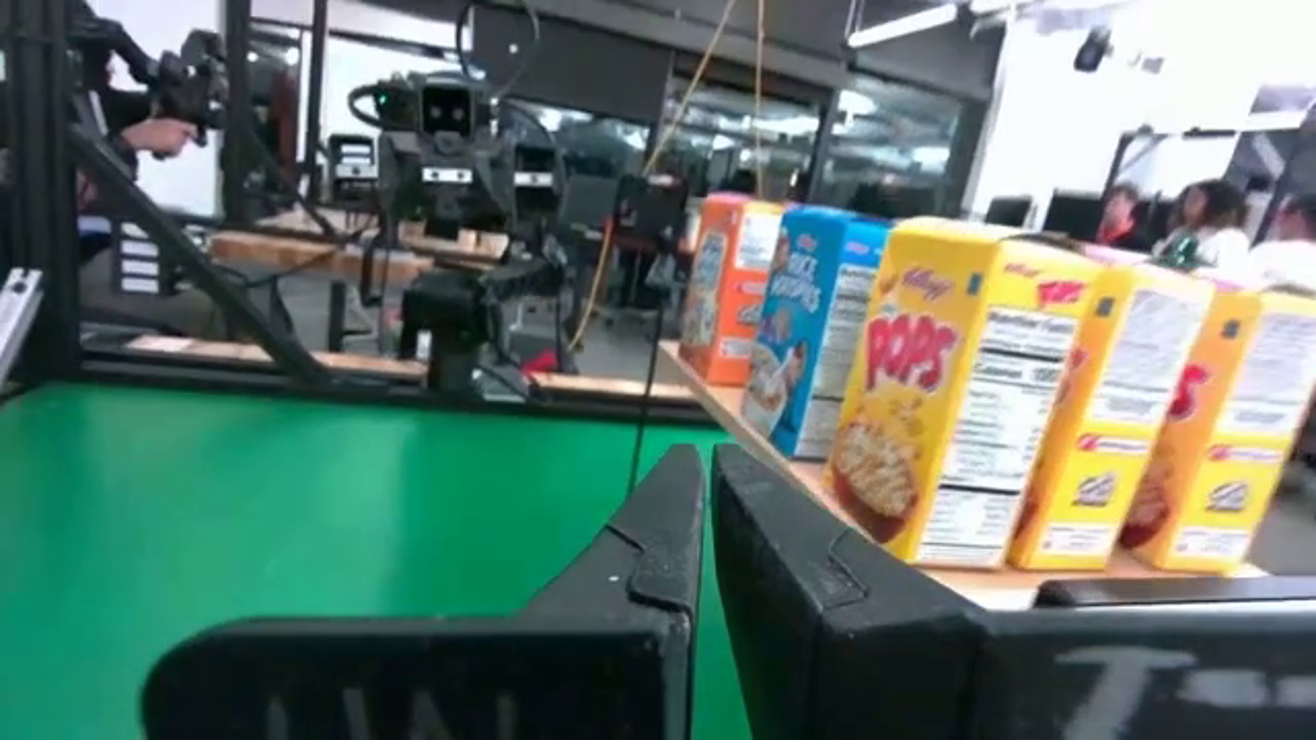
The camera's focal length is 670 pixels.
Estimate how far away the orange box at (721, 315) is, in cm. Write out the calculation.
Physical size ≈ 12.1 cm
Edges: (709, 380), (745, 197)
Apparent size = √((745 − 709)² + (380 − 197)²) = 187 px
Depth = focal length × physical size ÷ apparent size = 670 × 12.1 ÷ 187 = 43.4 cm
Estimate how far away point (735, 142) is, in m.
3.818
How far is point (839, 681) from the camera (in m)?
0.057
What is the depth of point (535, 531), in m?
0.507
